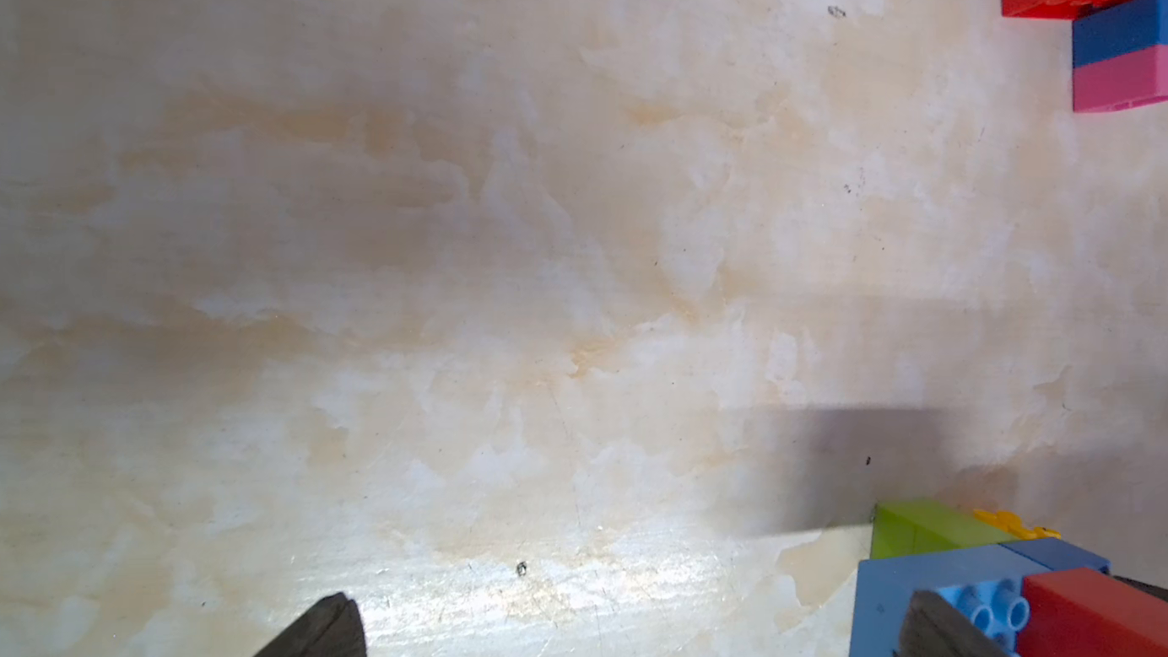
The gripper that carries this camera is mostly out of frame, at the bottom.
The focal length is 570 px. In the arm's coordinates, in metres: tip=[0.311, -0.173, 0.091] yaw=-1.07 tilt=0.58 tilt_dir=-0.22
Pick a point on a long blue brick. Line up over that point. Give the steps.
Long blue brick: pixel (1158, 20)
Where the gripper would land: (516, 480)
Gap right in the image ≈ 0.254 m
Gap up in the image ≈ 0.153 m
Image right, in the arm's axes = (cos(yaw), sin(yaw)) = (cos(-1.07), sin(-1.07)) = (0.480, -0.877)
Image up, in the arm's axes = (-sin(yaw), cos(yaw)) = (0.877, 0.480)
Move = gap right * image right + gap up * image up = 0.254 * (0.480, -0.877) + 0.153 * (0.877, 0.480) = (0.256, -0.149) m
Goal = tip + move = (0.311, -0.173) + (0.256, -0.149) = (0.567, -0.322) m
Distance to move = sqrt(0.256^2 + (-0.149)^2) = 0.296 m
Lined up already (within 0.02 m)? 0.296 >= 0.02, so no
